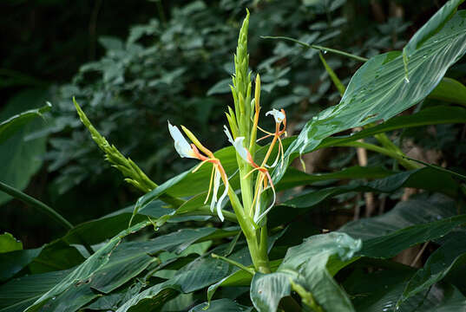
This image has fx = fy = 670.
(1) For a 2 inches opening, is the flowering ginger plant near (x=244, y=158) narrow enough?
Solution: no
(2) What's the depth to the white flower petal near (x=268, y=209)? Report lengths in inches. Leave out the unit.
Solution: 15.9
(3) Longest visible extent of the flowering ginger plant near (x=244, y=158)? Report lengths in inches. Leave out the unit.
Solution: 6.5
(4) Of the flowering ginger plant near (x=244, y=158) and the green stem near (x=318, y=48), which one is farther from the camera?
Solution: green stem
